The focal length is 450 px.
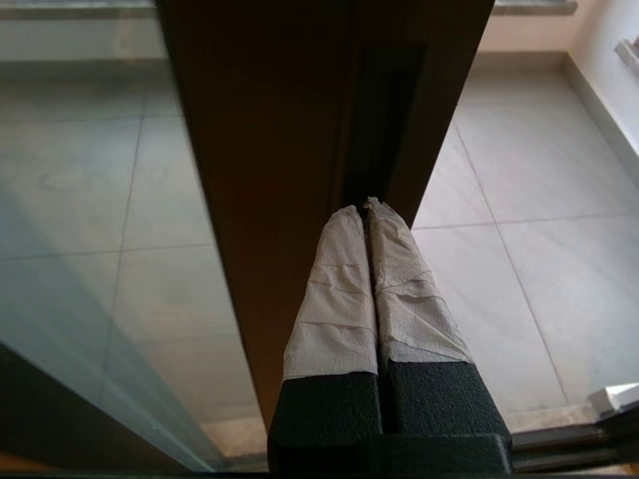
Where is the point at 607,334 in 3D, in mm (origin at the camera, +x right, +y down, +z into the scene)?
(852, 281, 1299)

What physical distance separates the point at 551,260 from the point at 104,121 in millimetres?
1631

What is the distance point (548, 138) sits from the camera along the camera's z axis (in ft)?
5.726

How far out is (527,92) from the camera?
6.222ft

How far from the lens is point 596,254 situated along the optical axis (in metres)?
1.457

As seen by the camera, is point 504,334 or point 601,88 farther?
point 601,88

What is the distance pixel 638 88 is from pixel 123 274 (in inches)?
74.20

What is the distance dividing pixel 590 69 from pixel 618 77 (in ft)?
0.545

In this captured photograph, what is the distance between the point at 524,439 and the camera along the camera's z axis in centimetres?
109.6

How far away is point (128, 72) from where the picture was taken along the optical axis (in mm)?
1774

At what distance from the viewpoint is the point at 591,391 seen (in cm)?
120.0

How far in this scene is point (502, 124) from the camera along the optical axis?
5.818ft

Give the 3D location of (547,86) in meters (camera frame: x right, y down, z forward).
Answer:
(0.990, -0.667, 1.928)

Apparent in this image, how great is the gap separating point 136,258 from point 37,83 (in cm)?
93.0

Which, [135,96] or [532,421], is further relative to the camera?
[135,96]

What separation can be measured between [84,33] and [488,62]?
163.7 cm

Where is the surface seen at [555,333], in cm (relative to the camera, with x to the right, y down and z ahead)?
(69.1, 27.6, 128.9)

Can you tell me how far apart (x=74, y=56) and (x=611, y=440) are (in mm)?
2138

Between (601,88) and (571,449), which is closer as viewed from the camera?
(571,449)

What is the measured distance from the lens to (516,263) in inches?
55.76

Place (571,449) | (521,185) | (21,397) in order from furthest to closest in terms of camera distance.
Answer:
(521,185)
(571,449)
(21,397)

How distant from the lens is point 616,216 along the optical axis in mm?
1552

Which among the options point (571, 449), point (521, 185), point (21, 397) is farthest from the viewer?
point (521, 185)
